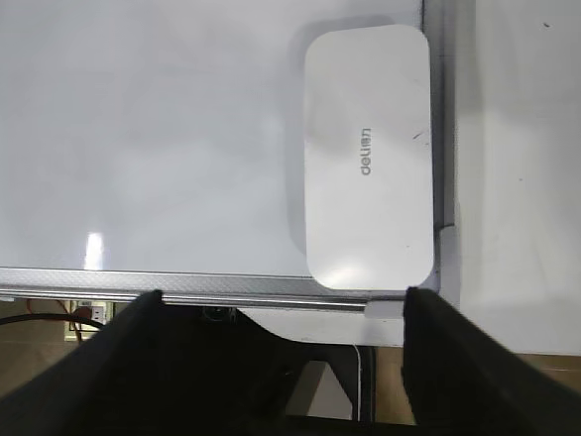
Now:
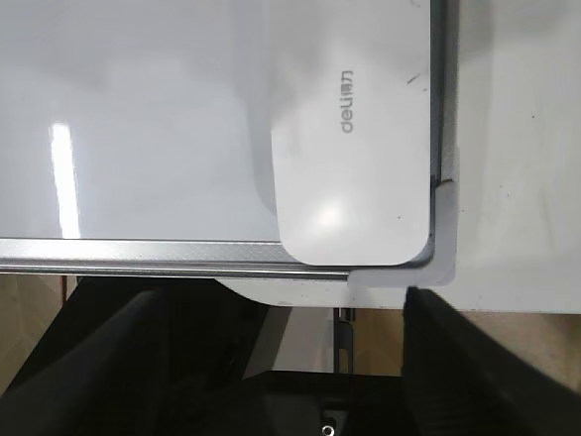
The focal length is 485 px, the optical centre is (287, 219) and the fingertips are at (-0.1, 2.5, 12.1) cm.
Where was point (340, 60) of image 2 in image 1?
[360, 120]
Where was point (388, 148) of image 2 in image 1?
[398, 187]
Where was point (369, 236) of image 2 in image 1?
[382, 263]
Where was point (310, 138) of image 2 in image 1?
[335, 179]
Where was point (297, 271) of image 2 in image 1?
[320, 301]
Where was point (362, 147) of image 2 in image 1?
[377, 188]
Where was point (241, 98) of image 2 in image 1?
[277, 159]
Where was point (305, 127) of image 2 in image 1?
[332, 170]
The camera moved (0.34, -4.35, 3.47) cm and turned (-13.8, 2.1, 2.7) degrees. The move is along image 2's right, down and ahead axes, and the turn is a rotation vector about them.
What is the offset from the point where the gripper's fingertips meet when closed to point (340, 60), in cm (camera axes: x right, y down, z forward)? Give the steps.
Match in image 1: (360, 120)
Lens distortion: small
Without the rotation = (360, 120) rotated by (13.8, -2.1, -2.7) degrees = (339, -13)
Shift in y = -13 - 60 = -73 px
Pixels from centre = -13 - 219 = -232 px
Depth = (focal length * move down - pixels from centre * move ahead) / shift = (485 * (-4.35) - (-232) * 3.47) / (-73) = (-2109.75 - (-805.04)) / (-73) = -1304.71 / (-73) = 17.9 cm
Right of the camera = (x - centre x) * depth / focal length = (340 - 287) * 17.9 / 485 = 2.0 cm
Down from the camera = (y - centre y) * depth / focal length = (60 - 219) * 17.9 / 485 = -5.9 cm
From the fingertips = (right, down, depth) - fingertips = (2.0, -5.9, 17.9) - (-0.1, 2.5, 12.1) = (2.1, -8.4, 5.8) cm
Between the fingers? no
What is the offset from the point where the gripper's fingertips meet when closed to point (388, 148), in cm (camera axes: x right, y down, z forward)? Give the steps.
Match in image 1: (398, 187)
Lens distortion: small
Without the rotation = (398, 187) rotated by (13.8, -2.1, -2.7) degrees = (380, 61)
Shift in y = 61 - 148 = -87 px
Pixels from centre = 61 - 219 = -158 px
Depth = (focal length * move down - pixels from centre * move ahead) / shift = (485 * (-4.35) - (-158) * 3.47) / (-87) = (-2109.75 - (-548.26)) / (-87) = -1561.49 / (-87) = 17.9 cm
Right of the camera = (x - centre x) * depth / focal length = (388 - 287) * 17.9 / 485 = 3.7 cm
Down from the camera = (y - centre y) * depth / focal length = (148 - 219) * 17.9 / 485 = -2.6 cm
From the fingertips = (right, down, depth) - fingertips = (3.7, -2.6, 17.9) - (-0.1, 2.5, 12.1) = (3.8, -5.1, 5.8) cm
Between the fingers? no
